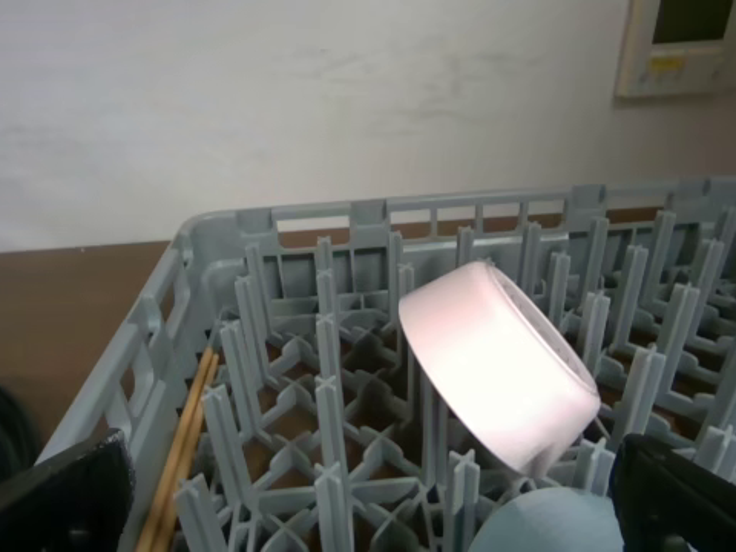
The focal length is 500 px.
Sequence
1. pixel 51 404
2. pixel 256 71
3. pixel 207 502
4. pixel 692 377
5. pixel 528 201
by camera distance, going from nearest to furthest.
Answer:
pixel 207 502 → pixel 692 377 → pixel 51 404 → pixel 528 201 → pixel 256 71

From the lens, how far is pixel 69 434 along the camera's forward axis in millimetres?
202

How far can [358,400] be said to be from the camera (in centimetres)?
33.1

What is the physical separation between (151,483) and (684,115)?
0.68 meters

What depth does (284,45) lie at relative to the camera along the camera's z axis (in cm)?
53.2

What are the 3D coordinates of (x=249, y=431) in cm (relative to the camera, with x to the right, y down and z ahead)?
(-7.4, 9.8, 31.1)

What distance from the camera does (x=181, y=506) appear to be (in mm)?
189

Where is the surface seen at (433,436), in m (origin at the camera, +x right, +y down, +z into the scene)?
(0.034, 0.083, 0.258)

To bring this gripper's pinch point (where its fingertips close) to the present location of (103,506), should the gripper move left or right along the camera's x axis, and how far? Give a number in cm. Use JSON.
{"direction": "left", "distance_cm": 4.5}

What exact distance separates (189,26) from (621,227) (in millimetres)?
473

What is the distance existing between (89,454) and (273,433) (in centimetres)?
24.6

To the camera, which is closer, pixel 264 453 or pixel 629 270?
pixel 264 453

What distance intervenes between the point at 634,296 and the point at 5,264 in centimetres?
66.8

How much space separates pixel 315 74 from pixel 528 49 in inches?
9.44

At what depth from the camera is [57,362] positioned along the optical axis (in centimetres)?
41.6

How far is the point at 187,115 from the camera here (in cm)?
55.9

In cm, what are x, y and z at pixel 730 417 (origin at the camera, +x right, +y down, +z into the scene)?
(20.0, 7.8, 27.3)

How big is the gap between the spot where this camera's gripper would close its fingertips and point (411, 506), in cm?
18.8

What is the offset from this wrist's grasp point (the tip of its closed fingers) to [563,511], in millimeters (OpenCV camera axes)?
(66, 44, 70)

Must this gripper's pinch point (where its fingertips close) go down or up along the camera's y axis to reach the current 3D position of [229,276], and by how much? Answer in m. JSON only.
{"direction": "up", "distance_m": 0.034}

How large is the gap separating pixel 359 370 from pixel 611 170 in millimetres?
465

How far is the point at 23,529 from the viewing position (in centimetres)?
6.7

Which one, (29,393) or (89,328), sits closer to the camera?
(29,393)

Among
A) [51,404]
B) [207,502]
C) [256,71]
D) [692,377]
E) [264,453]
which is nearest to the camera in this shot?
[207,502]

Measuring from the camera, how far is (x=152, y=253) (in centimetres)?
59.2

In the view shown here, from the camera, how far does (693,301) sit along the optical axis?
0.30m
